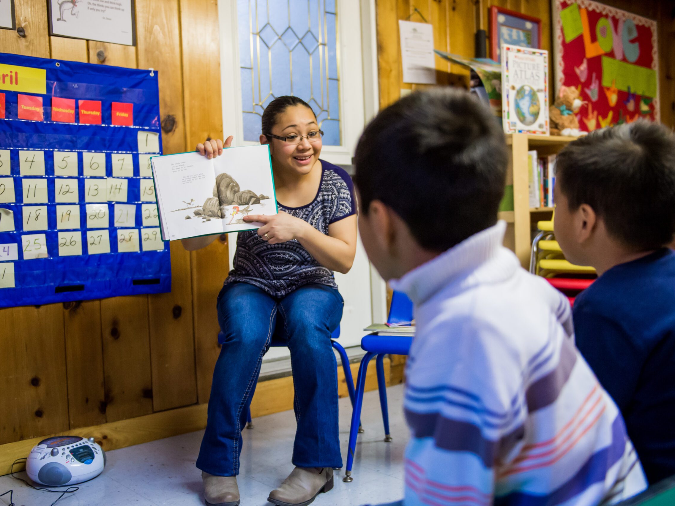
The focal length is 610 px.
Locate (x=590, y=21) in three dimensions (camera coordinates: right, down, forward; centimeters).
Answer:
(153, -140, 372)

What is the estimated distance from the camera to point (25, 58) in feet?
6.10

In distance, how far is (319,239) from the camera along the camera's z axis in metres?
1.74

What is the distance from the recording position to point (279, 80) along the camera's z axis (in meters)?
2.57

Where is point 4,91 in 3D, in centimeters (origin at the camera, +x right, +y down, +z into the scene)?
(-102, -49, 183)

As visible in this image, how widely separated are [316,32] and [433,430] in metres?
2.43

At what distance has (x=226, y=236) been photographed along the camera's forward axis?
231 centimetres

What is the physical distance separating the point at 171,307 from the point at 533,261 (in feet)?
5.18

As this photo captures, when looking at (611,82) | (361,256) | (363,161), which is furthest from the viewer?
(611,82)

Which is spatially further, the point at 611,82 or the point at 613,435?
the point at 611,82

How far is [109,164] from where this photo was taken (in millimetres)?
2040

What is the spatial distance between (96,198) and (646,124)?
5.55 feet

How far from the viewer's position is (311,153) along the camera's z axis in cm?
188

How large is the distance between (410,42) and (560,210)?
83.4 inches

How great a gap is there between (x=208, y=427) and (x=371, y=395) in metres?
1.16

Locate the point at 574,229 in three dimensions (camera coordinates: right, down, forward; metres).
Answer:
(0.35, -0.03, 0.90)

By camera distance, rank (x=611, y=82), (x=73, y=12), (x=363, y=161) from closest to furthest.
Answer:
(x=363, y=161)
(x=73, y=12)
(x=611, y=82)

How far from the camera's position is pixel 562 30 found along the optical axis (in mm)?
3543

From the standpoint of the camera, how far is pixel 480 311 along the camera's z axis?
0.50 meters

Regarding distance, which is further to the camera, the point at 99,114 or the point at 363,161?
the point at 99,114

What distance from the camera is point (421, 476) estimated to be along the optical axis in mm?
521

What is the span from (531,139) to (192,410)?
76.3 inches

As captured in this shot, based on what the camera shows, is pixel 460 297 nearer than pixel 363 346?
Yes
